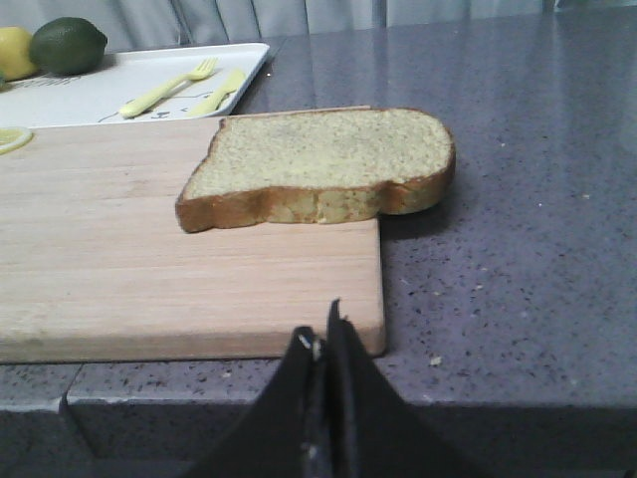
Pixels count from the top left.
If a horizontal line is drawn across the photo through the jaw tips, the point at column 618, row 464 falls below it.
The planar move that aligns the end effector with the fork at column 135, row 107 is 6.8 inches left and 0.6 inches up.
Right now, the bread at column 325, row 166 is 6.3 inches from the gripper tips.
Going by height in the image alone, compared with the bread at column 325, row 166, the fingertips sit lower.
